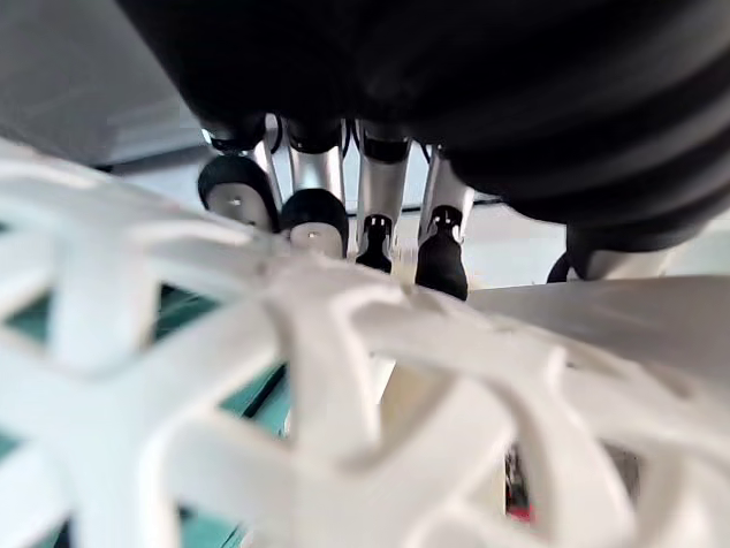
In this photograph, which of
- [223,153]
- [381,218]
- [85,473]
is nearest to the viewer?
[85,473]

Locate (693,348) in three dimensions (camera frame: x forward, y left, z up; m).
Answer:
(0.078, -0.077, -0.017)

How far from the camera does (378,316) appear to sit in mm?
60

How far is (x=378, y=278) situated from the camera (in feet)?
0.227

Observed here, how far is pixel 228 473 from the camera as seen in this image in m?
0.044

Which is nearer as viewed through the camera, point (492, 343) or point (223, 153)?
point (492, 343)

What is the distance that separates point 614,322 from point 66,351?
0.113 meters

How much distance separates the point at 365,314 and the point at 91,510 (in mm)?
45

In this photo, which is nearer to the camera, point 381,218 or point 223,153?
point 223,153

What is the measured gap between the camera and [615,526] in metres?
0.041

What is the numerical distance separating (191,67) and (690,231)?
0.128 m

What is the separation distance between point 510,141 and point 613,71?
2.5 centimetres

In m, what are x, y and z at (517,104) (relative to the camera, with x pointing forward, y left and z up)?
(0.061, -0.027, 0.030)

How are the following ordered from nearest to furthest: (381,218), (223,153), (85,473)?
(85,473) → (223,153) → (381,218)

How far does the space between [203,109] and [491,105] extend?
0.196 feet

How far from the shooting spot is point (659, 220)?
78 mm

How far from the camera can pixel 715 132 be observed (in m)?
0.066

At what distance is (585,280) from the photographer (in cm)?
10.2

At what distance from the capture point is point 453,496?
41mm

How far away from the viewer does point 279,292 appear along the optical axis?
0.062 metres

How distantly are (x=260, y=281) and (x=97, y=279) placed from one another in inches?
1.03

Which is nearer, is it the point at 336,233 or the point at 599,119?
the point at 599,119

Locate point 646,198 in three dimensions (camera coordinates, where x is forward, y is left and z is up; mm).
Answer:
(73, -60, 16)
